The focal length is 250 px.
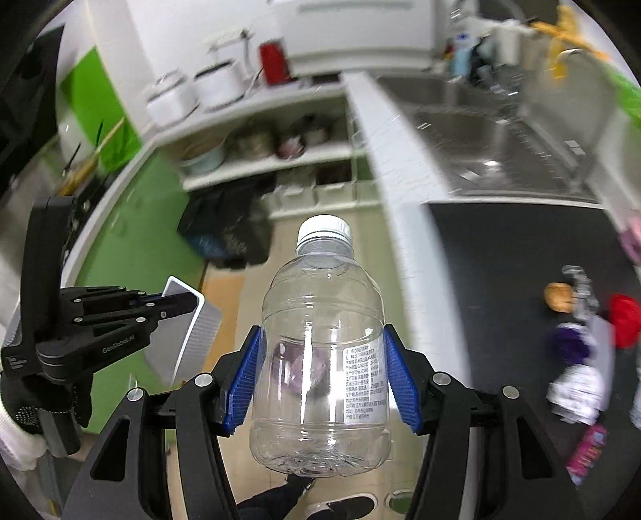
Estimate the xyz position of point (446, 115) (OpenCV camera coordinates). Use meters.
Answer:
(0.303, -0.385, 0.460)

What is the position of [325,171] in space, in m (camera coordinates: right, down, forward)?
(0.015, -0.589, 1.352)

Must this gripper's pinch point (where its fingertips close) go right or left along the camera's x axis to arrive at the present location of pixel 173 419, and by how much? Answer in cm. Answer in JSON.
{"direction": "left", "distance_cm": 4.9}

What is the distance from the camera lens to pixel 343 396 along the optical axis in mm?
88

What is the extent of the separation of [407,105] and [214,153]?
1.035m

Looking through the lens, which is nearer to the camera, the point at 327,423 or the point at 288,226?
the point at 327,423

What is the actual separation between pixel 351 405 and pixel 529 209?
352mm

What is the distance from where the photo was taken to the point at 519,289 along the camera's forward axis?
0.647 feet

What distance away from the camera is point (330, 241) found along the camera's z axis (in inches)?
5.01

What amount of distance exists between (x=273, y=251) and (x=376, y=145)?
1077 millimetres

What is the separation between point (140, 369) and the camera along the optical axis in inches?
29.39

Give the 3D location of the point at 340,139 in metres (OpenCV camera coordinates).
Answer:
(0.092, -0.689, 1.145)

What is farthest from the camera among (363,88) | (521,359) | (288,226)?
(288,226)

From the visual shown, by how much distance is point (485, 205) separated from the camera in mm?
262

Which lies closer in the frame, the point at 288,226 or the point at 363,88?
the point at 363,88

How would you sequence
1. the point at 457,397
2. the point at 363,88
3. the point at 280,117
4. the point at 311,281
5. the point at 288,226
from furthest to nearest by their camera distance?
the point at 288,226
the point at 280,117
the point at 363,88
the point at 311,281
the point at 457,397

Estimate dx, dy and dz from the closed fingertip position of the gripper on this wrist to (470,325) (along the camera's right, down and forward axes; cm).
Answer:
(13.4, 1.2, 6.3)

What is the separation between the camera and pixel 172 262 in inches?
41.49

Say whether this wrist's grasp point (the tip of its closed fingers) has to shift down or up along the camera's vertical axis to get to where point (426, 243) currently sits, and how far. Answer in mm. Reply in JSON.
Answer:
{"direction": "up", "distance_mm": 67}

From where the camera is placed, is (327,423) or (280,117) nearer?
(327,423)

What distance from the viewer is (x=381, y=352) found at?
0.103 metres

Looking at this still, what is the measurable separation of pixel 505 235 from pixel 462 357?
16.2 cm

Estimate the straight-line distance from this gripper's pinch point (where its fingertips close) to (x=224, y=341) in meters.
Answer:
1.142

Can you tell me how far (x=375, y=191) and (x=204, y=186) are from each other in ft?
3.863

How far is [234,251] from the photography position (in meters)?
1.213

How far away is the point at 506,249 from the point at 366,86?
62.2cm

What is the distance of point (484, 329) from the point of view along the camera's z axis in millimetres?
187
